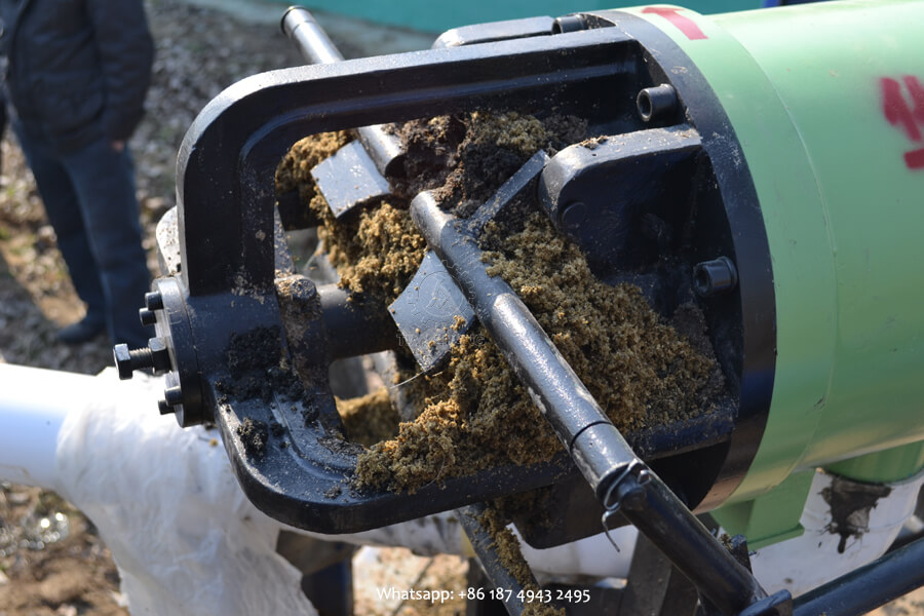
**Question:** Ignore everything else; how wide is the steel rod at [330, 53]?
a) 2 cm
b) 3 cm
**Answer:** b) 3 cm

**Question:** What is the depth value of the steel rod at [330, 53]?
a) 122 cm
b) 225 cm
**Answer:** a) 122 cm

